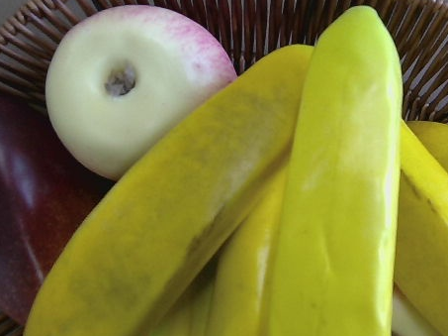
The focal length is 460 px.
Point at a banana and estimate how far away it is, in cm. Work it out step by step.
Location: (130, 261)
Endpoints: (119, 180), (212, 255)
Span in the image = √((212 − 119)² + (255 − 180)²) = 119 px
Physical span ≈ 4.1 cm
Distance = focal length × physical span ÷ span in the image = 460 × 4.1 ÷ 119 = 15.8 cm
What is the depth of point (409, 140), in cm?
18.1
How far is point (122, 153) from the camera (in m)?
0.181
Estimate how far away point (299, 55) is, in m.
0.162
